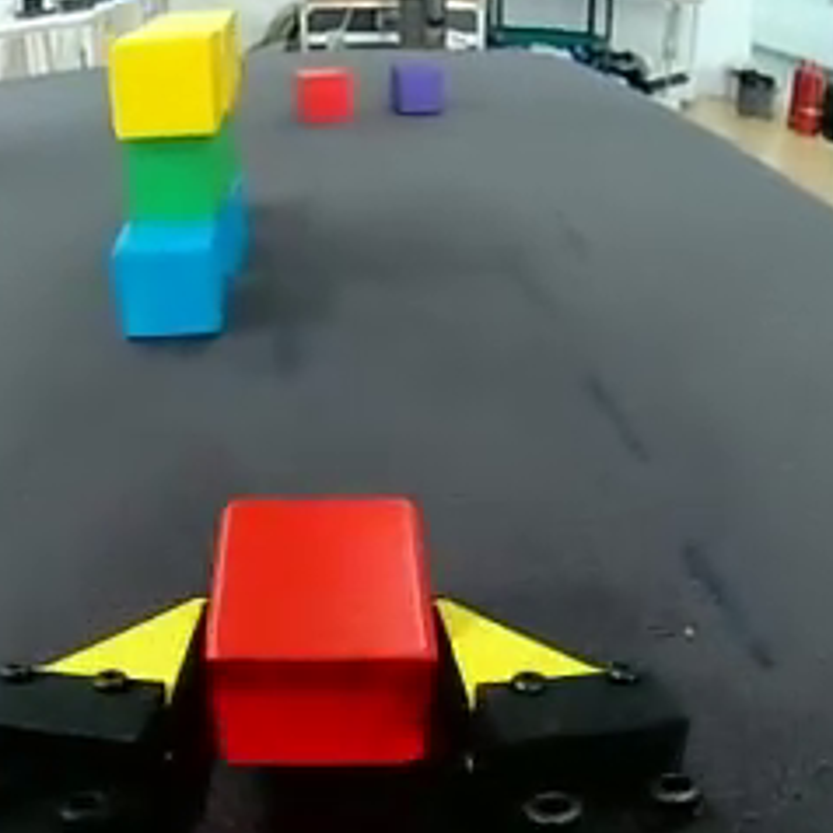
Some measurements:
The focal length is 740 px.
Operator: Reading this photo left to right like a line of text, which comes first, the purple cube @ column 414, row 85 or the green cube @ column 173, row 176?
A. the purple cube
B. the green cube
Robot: B. the green cube
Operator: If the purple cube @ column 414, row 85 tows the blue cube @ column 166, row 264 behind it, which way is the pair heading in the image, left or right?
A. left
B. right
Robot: B. right
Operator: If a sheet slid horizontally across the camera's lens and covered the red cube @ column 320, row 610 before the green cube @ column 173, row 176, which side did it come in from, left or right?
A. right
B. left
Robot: A. right
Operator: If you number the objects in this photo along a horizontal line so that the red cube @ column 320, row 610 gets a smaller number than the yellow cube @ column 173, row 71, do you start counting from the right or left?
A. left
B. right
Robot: B. right
